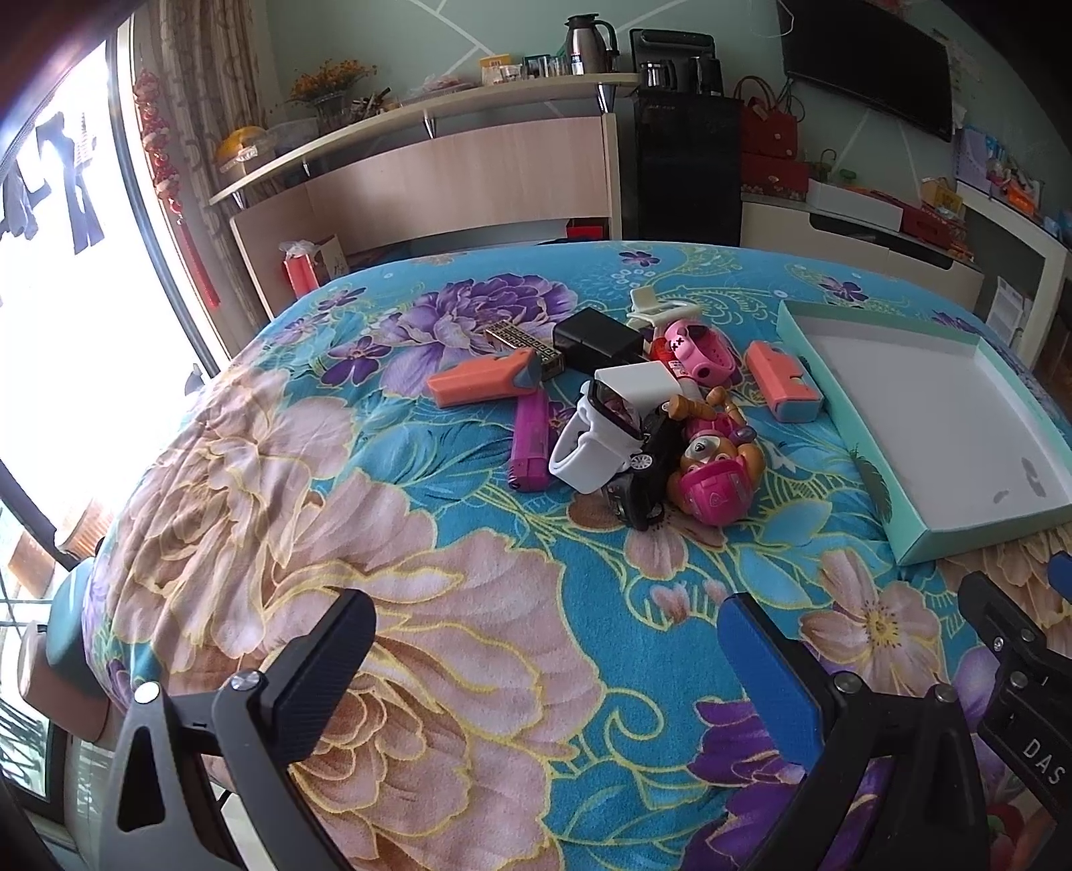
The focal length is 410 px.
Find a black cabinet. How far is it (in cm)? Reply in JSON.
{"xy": [684, 161], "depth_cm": 94.1}
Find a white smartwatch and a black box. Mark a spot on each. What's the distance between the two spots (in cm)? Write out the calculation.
White smartwatch: at (594, 437), depth ≈ 16.6 cm
Black box: at (597, 341), depth ≈ 26.0 cm
Gap in the image plane ≈ 7.4 cm
Depth gap = 26.0 − 16.6 = 9.4 cm
Distance = √(gap in the image plane² + depth gap²) = √(7.4² + 9.4²) = 12.0 cm
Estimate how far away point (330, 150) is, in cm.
114.1
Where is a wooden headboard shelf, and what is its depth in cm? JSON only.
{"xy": [429, 155], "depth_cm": 112.1}
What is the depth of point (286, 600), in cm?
17.9
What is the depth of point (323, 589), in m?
0.179
